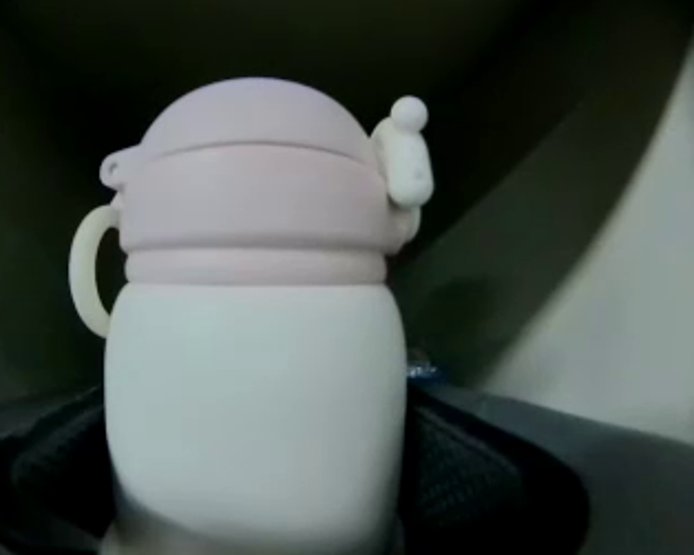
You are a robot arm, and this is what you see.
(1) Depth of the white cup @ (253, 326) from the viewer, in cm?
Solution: ~5.1 cm
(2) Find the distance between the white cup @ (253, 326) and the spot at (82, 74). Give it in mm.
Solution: ~233 mm
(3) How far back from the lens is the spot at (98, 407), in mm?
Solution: ~59 mm
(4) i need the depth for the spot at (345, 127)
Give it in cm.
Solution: ~6.1 cm
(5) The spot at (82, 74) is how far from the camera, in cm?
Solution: ~14.9 cm
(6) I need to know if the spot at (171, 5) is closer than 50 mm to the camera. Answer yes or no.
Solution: no
